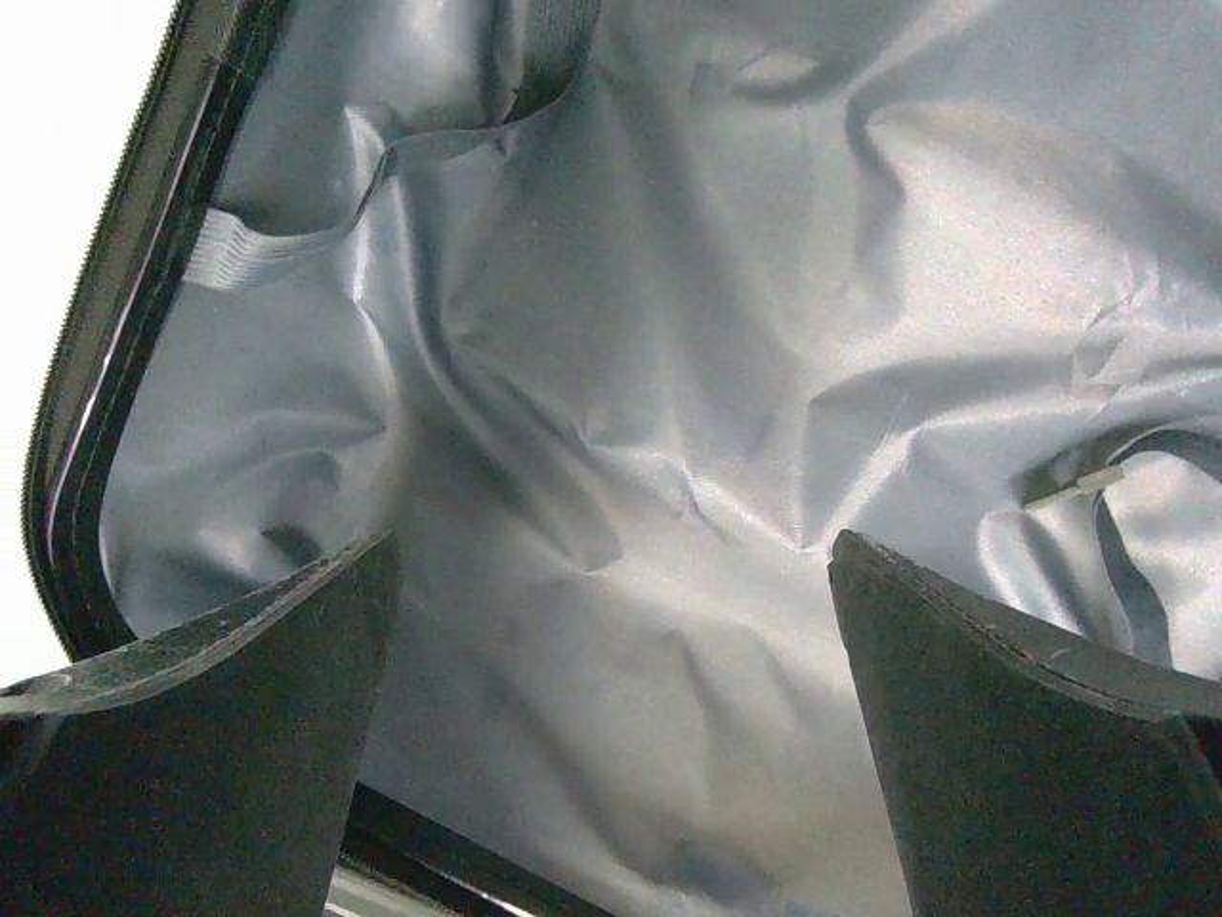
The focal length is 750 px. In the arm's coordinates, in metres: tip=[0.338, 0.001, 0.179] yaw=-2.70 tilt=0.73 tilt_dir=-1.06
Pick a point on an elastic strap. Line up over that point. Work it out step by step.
Elastic strap: at (268, 243)
Going straight down, the gripper lands at: (643, 450)
Error right in the picture ≈ -0.103 m
Error up in the picture ≈ 0.070 m
Picture right, in the arm's axes = (cos(yaw), sin(yaw)) = (cos(-2.70), sin(-2.70)) = (-0.904, -0.427)
Picture up, in the arm's axes = (-sin(yaw), cos(yaw)) = (0.427, -0.904)
Move = error right × picture right + error up × picture up = -0.103 × (-0.904, -0.427) + 0.070 × (0.427, -0.904) = (0.123, -0.019) m
New position = tip + move = (0.338, 0.001) + (0.123, -0.019) = (0.461, -0.018) m
Length of the move = √(0.123² + (-0.019)²) = 0.124 m
Lined up already (within 0.02 m)? 0.124 ≥ 0.02, so no
